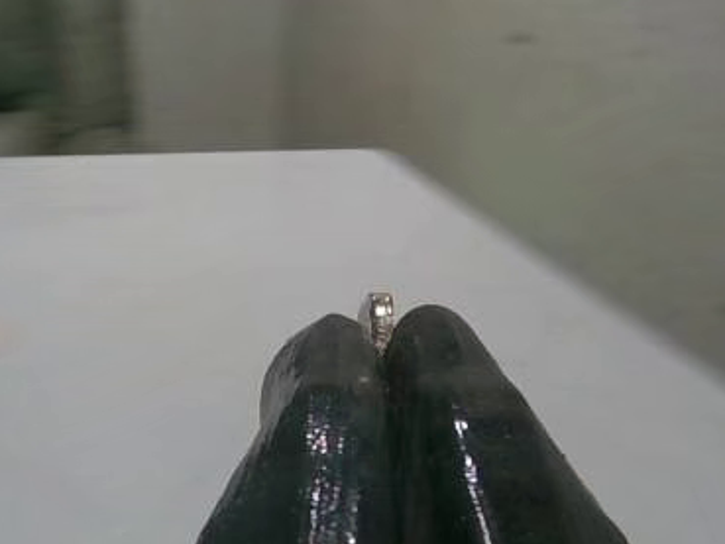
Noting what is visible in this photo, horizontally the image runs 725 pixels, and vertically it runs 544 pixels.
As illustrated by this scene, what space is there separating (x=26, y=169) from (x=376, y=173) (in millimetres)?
377

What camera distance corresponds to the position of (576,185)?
928mm

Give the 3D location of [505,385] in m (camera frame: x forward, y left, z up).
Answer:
(0.077, -0.014, -0.011)

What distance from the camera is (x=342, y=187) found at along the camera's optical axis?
809 mm

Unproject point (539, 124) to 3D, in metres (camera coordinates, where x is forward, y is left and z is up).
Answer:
(0.982, -0.210, 0.176)

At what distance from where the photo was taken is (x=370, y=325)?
0.108 m

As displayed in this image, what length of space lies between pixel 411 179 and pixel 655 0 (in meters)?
0.312

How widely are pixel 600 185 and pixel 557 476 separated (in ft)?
2.874

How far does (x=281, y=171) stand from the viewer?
0.838 metres

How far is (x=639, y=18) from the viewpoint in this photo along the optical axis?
0.858 meters

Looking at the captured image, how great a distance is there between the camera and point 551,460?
6.8cm

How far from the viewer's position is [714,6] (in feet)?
2.680

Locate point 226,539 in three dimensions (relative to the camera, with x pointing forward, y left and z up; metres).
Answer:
(0.062, 0.011, -0.021)

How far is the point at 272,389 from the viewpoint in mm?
88

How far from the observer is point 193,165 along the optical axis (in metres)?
0.853
